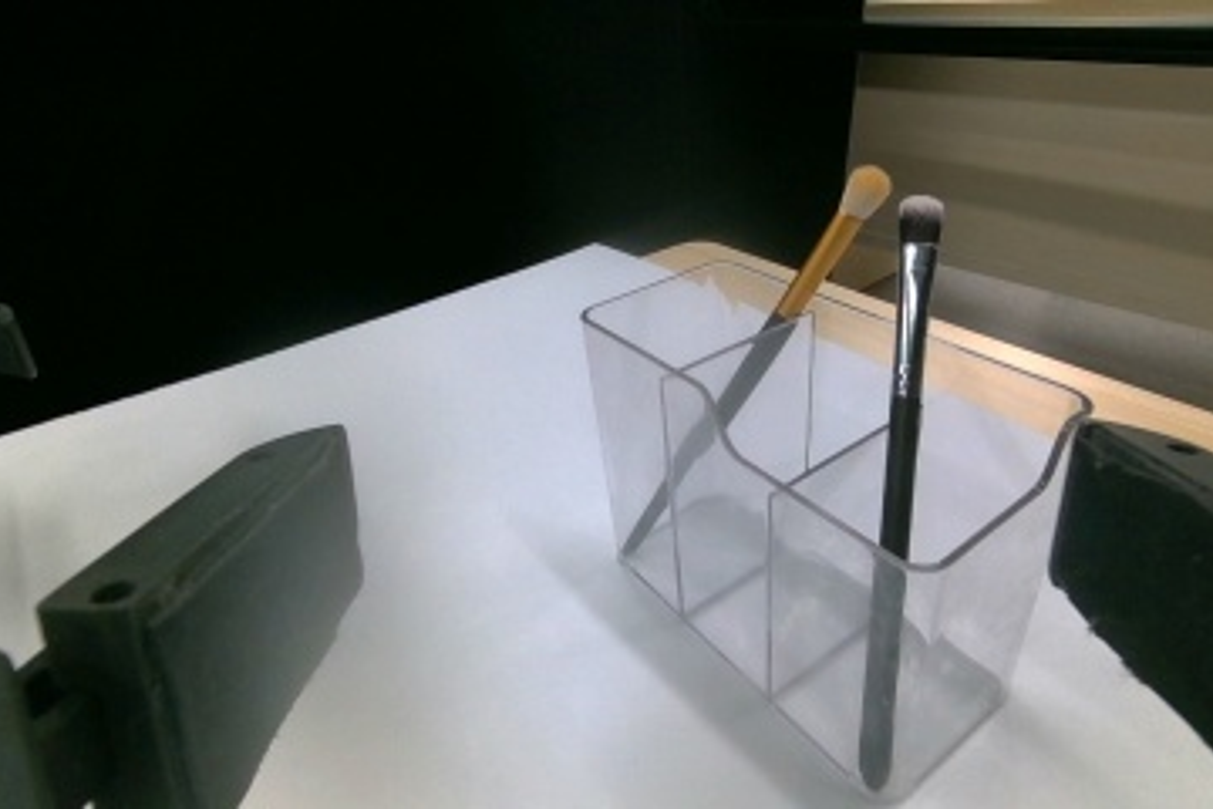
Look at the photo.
From the image, the width of the organizer at <871, 635> is estimated at 12.8cm.
